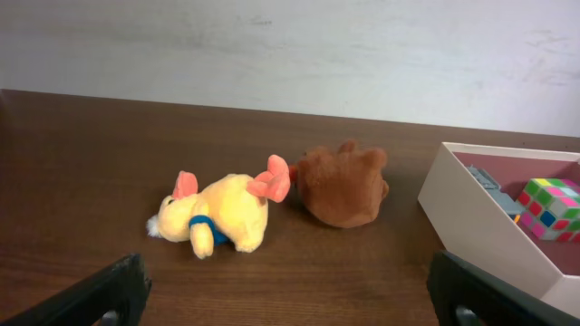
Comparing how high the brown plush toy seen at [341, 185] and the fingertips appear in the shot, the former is higher.
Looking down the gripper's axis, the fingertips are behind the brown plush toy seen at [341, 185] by 21 cm.
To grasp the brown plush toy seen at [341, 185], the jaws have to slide right.
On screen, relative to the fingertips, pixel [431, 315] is lower.
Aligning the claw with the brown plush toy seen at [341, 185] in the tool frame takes 5 cm to the right and 9 cm down.
